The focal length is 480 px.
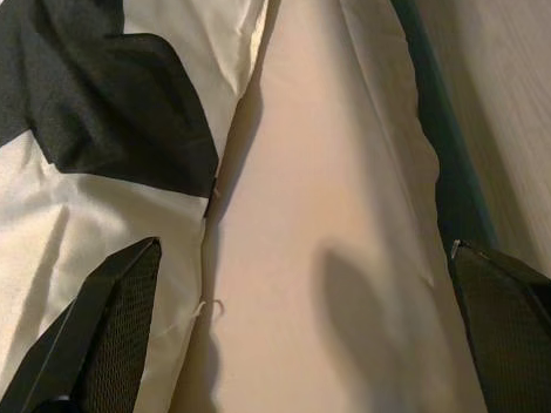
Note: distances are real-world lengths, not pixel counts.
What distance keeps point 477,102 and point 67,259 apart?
2.044 ft

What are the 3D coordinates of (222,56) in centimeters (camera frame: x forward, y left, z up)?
(22.6, 2.6, 7.2)

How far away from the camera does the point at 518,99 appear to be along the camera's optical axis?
619 millimetres

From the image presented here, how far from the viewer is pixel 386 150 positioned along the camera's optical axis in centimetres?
22.0

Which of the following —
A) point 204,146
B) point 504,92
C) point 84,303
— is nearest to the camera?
point 84,303

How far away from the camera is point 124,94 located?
0.178 meters

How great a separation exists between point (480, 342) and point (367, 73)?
172 millimetres

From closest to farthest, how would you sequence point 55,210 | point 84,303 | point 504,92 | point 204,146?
point 84,303, point 55,210, point 204,146, point 504,92

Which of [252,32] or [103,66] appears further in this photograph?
[252,32]

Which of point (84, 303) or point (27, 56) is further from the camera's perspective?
point (27, 56)

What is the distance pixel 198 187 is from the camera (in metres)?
0.205

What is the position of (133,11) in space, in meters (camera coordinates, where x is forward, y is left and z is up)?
(0.194, 0.059, 0.081)

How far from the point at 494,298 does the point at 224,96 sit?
0.526 ft

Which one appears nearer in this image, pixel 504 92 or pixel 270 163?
pixel 270 163

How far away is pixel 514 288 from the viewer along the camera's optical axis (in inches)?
3.41

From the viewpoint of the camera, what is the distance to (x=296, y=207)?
210 mm

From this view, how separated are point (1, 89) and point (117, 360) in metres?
0.129

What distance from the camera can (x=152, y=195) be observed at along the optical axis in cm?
18.2

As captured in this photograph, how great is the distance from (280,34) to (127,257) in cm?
18.4

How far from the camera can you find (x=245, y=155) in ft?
0.739

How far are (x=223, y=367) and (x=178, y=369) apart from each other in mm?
18

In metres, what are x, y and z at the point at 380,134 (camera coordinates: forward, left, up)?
(0.225, -0.050, 0.034)

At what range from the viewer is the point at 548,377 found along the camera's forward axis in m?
0.076
